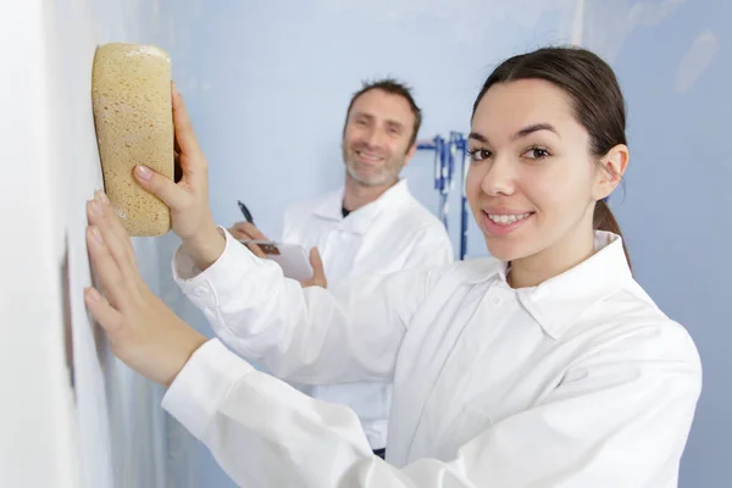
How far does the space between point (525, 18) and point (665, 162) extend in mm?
663

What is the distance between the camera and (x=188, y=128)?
716 millimetres

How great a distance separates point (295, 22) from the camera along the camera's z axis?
6.29ft

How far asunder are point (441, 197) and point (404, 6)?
597 millimetres

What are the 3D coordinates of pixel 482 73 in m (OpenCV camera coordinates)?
(0.37, -0.54, 2.09)

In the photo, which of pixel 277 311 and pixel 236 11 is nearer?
pixel 277 311

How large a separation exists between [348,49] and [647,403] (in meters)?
1.54

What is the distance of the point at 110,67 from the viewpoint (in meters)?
0.59

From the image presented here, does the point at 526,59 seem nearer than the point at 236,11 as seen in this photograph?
Yes

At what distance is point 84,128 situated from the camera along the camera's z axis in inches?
22.1

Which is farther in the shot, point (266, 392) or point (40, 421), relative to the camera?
point (266, 392)

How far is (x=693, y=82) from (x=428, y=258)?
2.81 ft

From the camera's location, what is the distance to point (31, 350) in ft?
1.40

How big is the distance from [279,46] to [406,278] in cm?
111

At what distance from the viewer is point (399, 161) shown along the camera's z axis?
1.82 m

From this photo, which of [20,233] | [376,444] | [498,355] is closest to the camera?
[20,233]

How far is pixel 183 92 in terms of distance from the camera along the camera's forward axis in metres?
1.82

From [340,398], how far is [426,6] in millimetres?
1224

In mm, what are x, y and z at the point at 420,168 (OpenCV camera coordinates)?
(174, -241, 2104)

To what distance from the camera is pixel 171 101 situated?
0.66 m

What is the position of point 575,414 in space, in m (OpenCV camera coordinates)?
(0.21, 0.17, 0.66)

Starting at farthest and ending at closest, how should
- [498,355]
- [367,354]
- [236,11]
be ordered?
[236,11]
[367,354]
[498,355]

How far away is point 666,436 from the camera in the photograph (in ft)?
2.26
